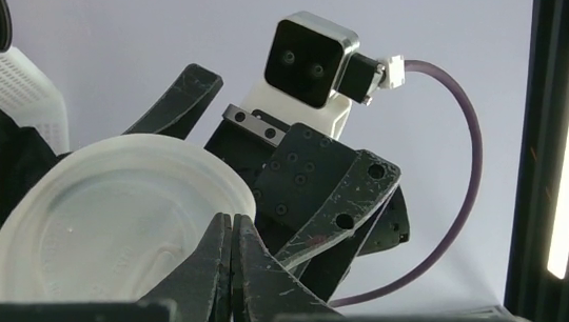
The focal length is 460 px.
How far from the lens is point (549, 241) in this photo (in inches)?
99.15

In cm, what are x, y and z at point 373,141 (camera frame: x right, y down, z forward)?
(16.2, -3.7, 87.4)

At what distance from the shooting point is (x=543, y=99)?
247.4cm

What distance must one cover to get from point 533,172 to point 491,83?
196.3 cm

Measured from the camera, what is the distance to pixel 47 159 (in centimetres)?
57.7

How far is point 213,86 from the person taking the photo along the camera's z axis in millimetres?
245

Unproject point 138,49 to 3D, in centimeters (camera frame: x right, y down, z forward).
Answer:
(-25.1, -19.1, 75.5)

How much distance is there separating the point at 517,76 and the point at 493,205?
0.851 ft

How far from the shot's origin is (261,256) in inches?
3.96

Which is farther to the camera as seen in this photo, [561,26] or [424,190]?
[561,26]

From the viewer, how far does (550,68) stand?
2.413 meters

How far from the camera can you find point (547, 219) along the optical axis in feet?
8.254

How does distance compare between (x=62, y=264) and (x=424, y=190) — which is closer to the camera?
(x=62, y=264)

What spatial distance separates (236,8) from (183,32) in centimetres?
9.7

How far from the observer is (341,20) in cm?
79.9

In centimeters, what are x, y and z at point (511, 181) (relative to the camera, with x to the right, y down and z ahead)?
(44.4, 4.1, 95.5)

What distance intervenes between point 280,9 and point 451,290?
0.691 metres

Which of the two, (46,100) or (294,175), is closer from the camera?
(294,175)

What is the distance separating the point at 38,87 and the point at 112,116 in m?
0.140

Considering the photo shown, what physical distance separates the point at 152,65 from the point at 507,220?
0.768m

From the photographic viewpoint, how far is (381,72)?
10.14 inches

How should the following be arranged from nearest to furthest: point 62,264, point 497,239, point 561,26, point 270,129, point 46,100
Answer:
point 62,264 → point 270,129 → point 46,100 → point 497,239 → point 561,26

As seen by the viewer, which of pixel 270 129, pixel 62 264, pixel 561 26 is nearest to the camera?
pixel 62 264
